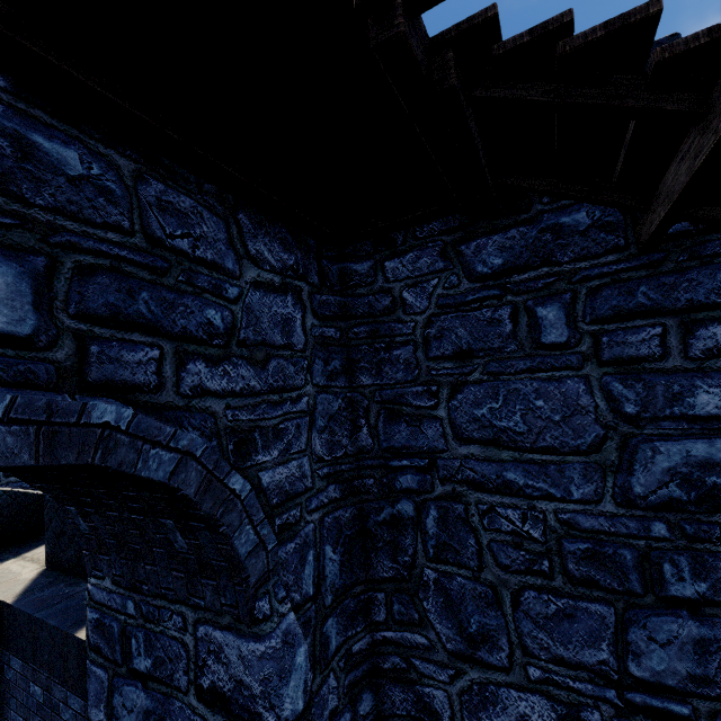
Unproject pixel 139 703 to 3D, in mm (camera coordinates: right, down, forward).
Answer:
(-1803, 2793, 2936)

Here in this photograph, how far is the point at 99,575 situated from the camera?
3.26 meters

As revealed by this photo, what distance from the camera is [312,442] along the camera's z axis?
10.8 feet

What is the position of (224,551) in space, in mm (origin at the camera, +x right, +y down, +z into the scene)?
(-888, 1249, 2357)

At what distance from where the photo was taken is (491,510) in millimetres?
3223

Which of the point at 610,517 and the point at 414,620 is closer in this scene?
the point at 610,517

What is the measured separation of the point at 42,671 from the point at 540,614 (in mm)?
5043

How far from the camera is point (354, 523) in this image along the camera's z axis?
11.9 ft

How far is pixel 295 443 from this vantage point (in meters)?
3.09

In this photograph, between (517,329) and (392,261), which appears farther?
(392,261)

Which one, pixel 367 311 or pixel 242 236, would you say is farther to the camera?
pixel 367 311

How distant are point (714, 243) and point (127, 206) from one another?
387cm

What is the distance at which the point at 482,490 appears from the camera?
3.26 m

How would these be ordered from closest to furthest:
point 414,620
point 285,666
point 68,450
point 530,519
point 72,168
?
point 68,450
point 72,168
point 285,666
point 530,519
point 414,620

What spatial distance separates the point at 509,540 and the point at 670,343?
2.02 meters

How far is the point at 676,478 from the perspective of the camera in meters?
2.63

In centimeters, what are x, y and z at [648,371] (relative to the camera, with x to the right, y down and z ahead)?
(218, 8, 272)

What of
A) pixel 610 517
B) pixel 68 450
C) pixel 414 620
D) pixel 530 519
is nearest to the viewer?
pixel 68 450

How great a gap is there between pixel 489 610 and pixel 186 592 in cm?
255

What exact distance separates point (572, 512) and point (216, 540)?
8.94 feet

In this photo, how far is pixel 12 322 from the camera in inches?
60.6

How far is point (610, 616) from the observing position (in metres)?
2.80

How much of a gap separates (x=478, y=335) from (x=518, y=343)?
0.35 metres
